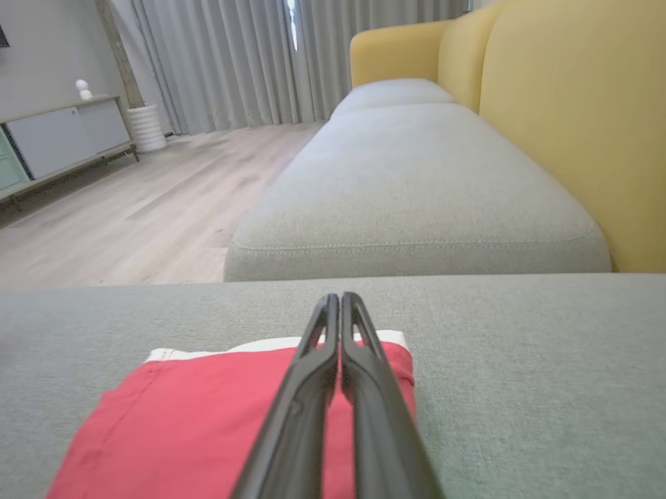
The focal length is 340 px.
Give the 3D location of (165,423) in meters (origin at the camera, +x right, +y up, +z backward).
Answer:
(-0.076, -0.079, -0.150)

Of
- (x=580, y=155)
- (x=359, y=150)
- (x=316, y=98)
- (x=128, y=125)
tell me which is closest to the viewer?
(x=580, y=155)

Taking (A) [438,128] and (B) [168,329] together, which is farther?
(A) [438,128]

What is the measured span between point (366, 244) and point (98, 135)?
2604mm

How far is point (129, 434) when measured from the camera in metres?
0.148

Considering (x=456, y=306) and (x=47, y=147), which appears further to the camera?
(x=47, y=147)

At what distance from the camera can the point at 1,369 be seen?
0.259 meters

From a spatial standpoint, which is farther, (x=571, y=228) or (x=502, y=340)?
(x=571, y=228)

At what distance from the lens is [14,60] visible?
2.157 meters

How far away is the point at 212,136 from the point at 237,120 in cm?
33.9

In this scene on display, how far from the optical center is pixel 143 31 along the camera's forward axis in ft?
10.647

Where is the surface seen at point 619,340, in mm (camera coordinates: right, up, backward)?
(198, -63, -224)

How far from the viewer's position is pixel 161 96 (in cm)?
349.9

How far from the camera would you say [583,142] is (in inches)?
21.84

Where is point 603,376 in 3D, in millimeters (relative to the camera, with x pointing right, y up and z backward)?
(166, -78, -198)

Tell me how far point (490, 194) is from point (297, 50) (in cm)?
318.6

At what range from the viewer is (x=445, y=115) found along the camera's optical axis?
1.089 meters

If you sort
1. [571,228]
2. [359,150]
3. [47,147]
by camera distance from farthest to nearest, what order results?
1. [47,147]
2. [359,150]
3. [571,228]

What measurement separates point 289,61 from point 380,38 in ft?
3.901

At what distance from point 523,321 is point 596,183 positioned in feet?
1.293

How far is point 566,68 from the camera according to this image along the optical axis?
2.064 ft

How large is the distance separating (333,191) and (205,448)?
47.9 centimetres

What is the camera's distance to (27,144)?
1.870 meters
